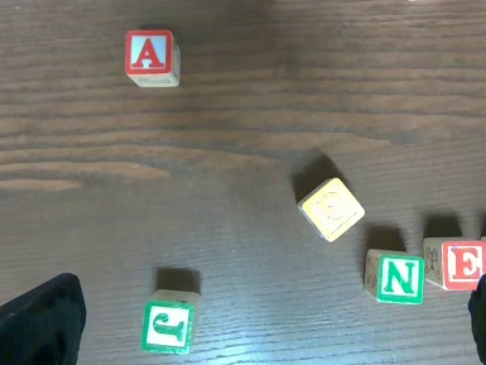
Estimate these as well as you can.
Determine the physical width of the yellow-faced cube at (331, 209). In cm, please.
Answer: Best guess: 3.1 centimeters.
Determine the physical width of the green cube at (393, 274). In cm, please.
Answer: Best guess: 3.7 centimeters.
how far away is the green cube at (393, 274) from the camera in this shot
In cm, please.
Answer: It's 25.8 centimeters away.
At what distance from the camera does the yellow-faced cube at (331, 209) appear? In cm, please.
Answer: 26.1 centimeters.
